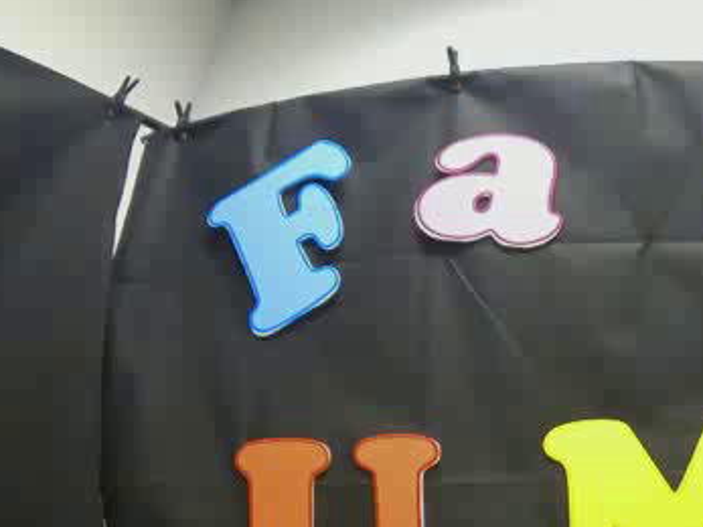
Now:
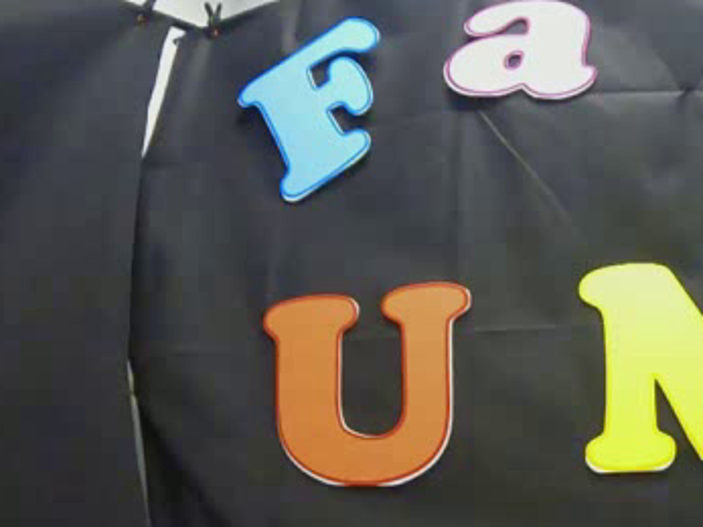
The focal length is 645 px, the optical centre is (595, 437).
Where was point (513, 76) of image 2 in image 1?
[482, 220]
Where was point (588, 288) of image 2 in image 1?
[552, 443]
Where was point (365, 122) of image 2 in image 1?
[335, 258]
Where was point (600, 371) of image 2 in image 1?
[564, 522]
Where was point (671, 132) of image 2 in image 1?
[631, 285]
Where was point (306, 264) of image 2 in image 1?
[277, 403]
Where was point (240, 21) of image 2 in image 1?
[209, 126]
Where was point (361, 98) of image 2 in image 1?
[331, 231]
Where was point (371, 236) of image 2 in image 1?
[341, 380]
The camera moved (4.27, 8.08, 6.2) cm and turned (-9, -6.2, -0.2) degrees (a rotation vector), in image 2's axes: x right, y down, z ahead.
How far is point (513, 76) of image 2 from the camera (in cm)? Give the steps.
In image 1: (482, 220)
Lens distortion: too large to triangulate
Estimated depth ~ 78.2 cm
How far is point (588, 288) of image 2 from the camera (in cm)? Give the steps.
In image 1: (552, 443)
Lens distortion: too large to triangulate
Estimated depth ~ 77.5 cm
